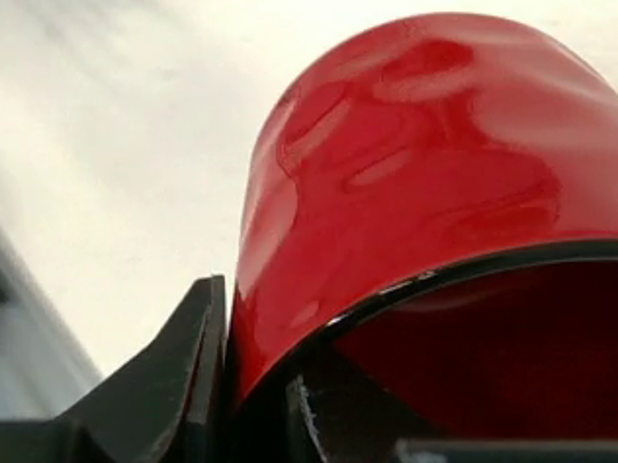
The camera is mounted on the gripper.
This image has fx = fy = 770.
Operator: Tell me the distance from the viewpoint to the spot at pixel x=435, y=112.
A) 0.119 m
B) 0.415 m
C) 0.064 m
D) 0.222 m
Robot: A
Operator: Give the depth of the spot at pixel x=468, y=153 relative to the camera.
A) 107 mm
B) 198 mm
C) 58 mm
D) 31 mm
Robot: A
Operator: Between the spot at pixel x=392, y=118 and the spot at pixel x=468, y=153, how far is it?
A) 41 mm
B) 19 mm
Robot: B
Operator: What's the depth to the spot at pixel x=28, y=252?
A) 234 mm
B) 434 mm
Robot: B
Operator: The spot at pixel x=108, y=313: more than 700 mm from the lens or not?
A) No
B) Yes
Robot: A
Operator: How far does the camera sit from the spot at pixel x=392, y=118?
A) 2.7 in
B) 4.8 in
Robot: B
